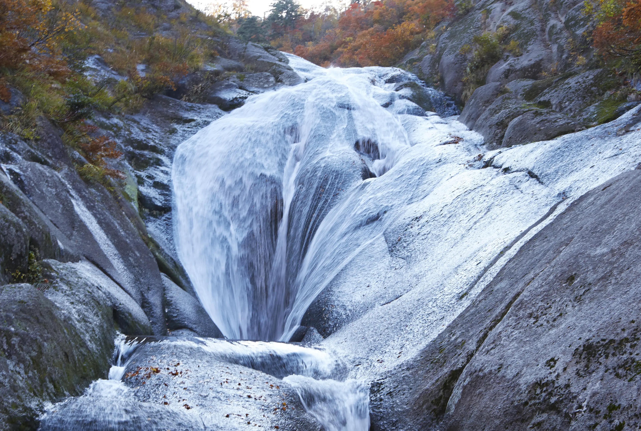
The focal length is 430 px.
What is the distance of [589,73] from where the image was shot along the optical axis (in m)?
9.76

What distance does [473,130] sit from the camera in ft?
36.4

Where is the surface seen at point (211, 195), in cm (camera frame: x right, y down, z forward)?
(-276, -51, 1095)

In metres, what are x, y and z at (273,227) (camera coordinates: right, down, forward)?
(-1.09, 0.27, 10.02)

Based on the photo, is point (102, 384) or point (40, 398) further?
point (102, 384)

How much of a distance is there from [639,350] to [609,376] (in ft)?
0.79

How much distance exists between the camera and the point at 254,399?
4.05 m

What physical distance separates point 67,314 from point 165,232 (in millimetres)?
5680

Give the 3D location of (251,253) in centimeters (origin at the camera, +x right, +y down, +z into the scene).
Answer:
(-155, 84, 970)

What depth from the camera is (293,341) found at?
674cm

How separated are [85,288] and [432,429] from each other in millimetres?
4147

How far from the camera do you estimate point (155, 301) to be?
722cm

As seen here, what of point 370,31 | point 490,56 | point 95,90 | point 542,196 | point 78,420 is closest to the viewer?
point 78,420

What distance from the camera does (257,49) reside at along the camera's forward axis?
19.3 metres

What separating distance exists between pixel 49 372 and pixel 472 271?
4366 millimetres

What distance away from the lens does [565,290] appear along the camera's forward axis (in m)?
3.50

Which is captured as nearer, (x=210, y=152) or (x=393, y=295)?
(x=393, y=295)

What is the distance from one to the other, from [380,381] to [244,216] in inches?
256

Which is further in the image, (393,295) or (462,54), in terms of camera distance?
(462,54)

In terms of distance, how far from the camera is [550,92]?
1046 centimetres

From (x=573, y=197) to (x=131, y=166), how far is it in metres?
9.47

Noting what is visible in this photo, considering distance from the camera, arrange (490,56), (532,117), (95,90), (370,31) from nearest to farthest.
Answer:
(532,117), (95,90), (490,56), (370,31)

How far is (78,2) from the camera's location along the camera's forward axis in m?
16.0
